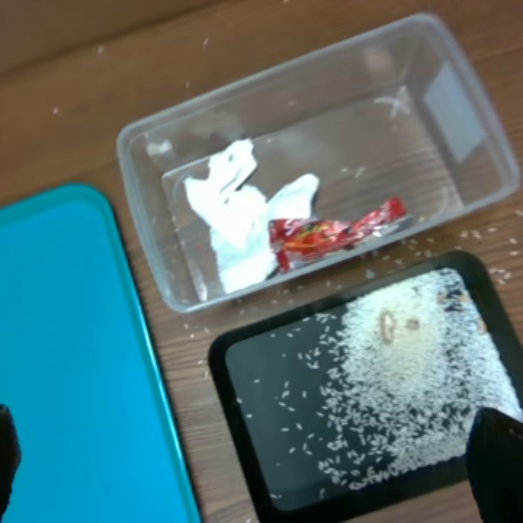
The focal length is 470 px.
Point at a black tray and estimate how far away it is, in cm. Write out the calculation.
Location: (266, 392)
Endpoints: (236, 446), (518, 344)
Size in the image = √((518 − 236)² + (446 − 344)²) = 300 px
True size ≈ 28.9 cm
Depth = focal length × true size / size in the image = 470 × 28.9 / 300 = 45.3 cm
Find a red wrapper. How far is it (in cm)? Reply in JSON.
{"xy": [339, 230], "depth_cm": 46.6}
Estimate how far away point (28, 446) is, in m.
0.489
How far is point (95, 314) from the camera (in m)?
0.506
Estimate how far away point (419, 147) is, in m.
0.496
